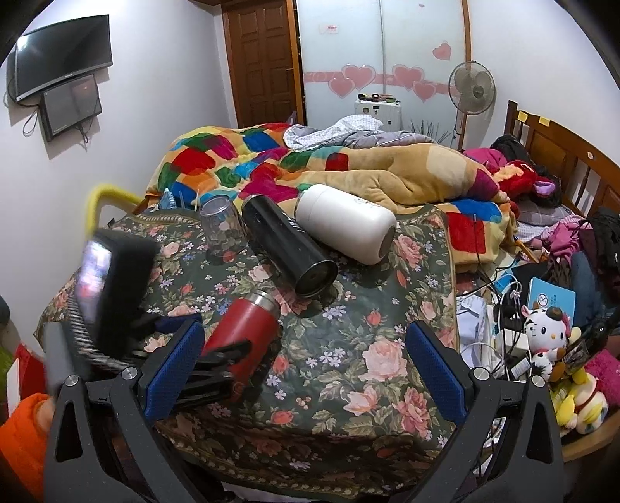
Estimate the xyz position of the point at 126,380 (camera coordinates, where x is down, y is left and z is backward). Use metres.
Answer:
(0.046, 0.064, -0.061)

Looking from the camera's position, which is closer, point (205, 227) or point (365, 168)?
point (205, 227)

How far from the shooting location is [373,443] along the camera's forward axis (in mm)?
189

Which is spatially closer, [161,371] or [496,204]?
[161,371]

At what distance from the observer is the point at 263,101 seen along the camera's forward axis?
2.375m

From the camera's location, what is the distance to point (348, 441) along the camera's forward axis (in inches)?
7.82

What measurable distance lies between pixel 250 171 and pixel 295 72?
148.6 centimetres

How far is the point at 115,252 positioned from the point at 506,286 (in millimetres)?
775

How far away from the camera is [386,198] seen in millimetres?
596

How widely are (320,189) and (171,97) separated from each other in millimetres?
2064

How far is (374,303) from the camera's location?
0.964ft

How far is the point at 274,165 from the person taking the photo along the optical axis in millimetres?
783

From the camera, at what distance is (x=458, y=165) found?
0.541 meters

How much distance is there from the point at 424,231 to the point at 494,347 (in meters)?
0.307

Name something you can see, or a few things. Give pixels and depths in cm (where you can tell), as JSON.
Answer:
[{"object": "clear glass", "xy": [223, 228]}, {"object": "black flask", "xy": [288, 251], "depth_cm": 29.4}, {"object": "white flask", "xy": [345, 224], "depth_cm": 30.4}]

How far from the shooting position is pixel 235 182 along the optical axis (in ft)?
2.701

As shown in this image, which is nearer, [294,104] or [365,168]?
[365,168]

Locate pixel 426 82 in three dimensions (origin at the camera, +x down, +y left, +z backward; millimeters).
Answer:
(-1481, -1064, -1439)
